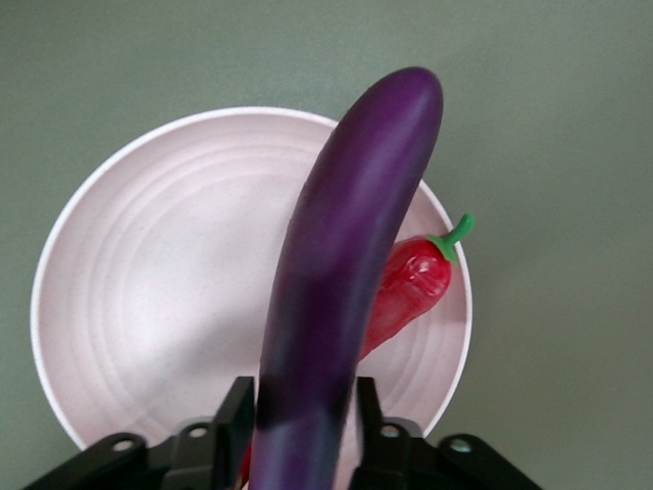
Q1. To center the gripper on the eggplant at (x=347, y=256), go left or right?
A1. Going by the photo, right.

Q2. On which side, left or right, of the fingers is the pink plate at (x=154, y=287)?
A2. Should be left.

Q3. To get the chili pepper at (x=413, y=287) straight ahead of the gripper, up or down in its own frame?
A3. It's up.

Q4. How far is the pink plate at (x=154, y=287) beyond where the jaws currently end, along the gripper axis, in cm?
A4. 2.5cm in the pointing direction.

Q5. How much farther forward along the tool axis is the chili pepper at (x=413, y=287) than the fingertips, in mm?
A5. 19mm in the pointing direction.

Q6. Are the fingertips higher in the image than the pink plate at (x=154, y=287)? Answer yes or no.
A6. No.

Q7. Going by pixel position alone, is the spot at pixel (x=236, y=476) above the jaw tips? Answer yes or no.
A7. No.

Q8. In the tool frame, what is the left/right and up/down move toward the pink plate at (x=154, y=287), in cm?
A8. Move the gripper 7.2cm left and 4.2cm up.

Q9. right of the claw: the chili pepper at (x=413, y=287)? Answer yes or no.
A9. yes

